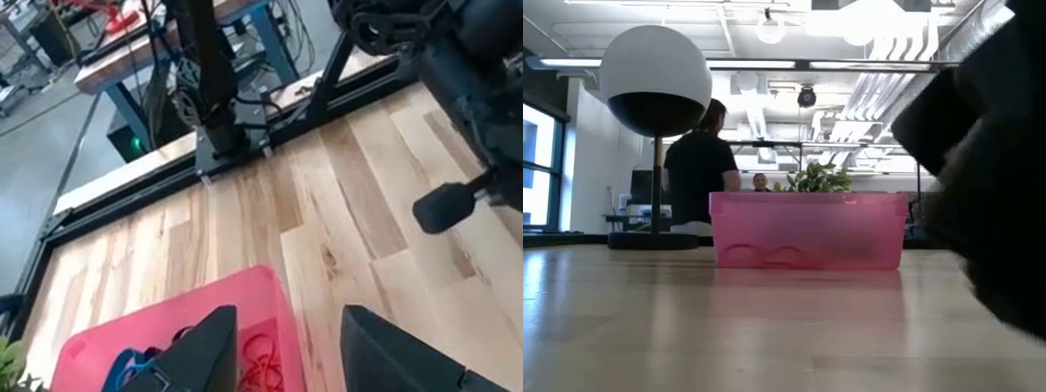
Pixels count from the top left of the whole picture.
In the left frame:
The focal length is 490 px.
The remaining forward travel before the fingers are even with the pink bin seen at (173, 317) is 36.2 cm.
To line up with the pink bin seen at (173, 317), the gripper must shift left.
